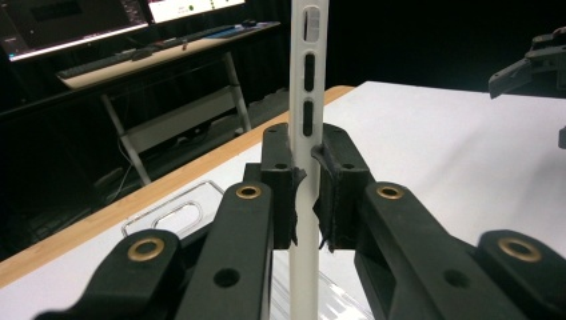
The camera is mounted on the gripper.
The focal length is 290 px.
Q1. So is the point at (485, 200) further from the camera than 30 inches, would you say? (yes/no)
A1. No

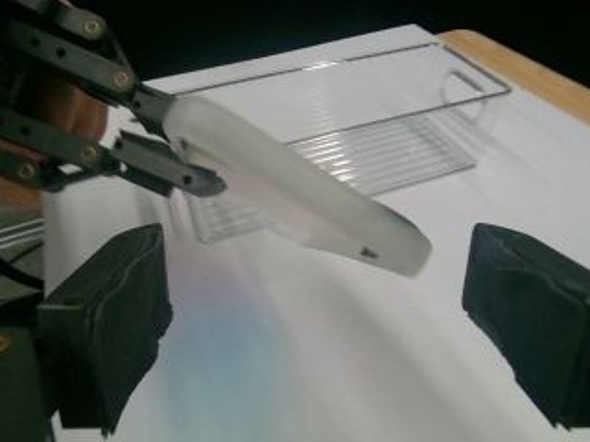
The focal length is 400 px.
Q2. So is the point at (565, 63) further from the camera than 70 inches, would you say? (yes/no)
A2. No

